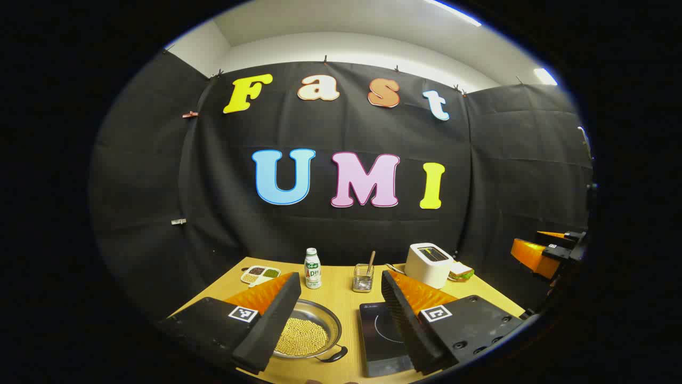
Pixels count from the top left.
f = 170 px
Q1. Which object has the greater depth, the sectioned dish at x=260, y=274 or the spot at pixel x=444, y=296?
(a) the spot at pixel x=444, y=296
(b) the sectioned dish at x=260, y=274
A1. (b)

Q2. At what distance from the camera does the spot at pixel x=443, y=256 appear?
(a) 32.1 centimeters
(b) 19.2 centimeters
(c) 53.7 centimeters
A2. (c)

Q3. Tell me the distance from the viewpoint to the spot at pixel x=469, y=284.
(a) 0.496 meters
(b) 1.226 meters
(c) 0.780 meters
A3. (a)

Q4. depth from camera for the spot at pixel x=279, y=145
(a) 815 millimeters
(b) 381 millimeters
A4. (a)

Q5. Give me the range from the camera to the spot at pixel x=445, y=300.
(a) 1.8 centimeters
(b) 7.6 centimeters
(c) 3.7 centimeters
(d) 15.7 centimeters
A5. (b)

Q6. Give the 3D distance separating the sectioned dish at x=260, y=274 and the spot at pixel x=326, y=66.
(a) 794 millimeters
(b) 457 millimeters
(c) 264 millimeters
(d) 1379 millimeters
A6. (d)

